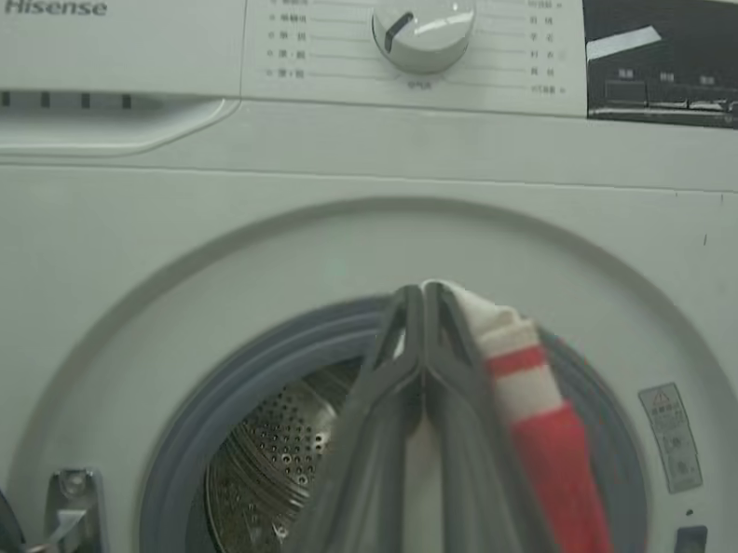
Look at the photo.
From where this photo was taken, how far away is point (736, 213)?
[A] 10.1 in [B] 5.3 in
[A]

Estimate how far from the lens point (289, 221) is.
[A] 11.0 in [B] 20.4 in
[A]

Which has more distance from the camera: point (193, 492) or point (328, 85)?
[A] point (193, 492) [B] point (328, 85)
[A]

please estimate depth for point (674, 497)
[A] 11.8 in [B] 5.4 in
[A]

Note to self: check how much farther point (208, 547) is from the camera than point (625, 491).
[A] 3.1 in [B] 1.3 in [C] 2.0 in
[A]

